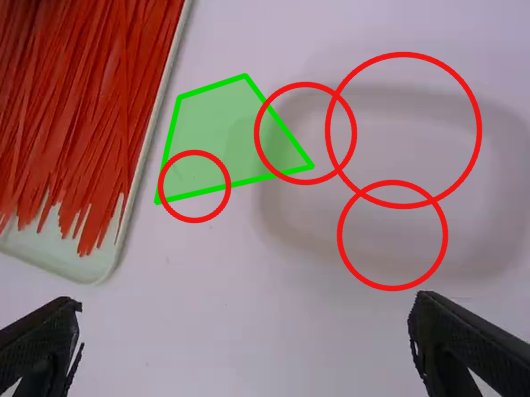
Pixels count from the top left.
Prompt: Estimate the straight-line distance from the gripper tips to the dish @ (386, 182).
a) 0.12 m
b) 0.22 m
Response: b

